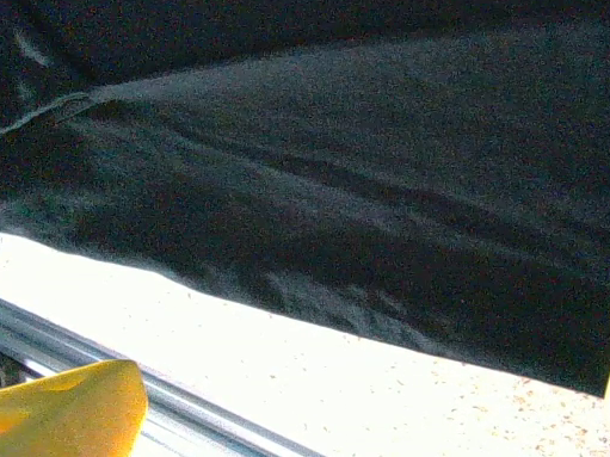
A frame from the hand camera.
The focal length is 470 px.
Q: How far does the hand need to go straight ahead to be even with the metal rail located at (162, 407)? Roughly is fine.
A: Roughly 16 centimetres.
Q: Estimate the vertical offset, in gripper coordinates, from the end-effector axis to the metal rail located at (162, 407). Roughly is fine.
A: 19 centimetres down.
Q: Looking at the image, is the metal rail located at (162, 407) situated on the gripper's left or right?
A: Left.
